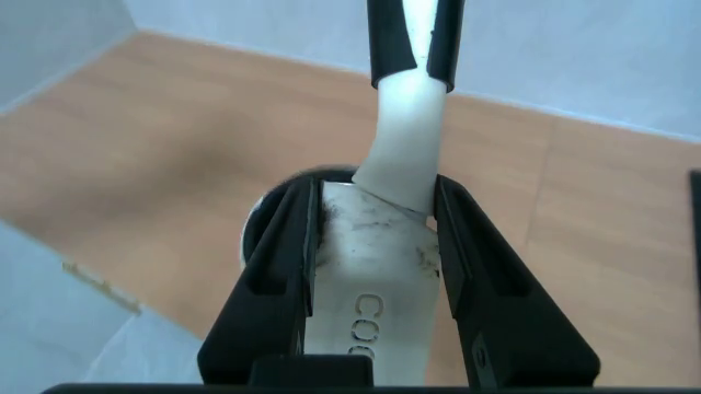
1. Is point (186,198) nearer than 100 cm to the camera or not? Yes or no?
yes
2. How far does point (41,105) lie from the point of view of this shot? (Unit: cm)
88.0
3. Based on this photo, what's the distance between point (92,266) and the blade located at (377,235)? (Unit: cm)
60.2
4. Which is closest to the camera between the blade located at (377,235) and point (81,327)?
blade located at (377,235)
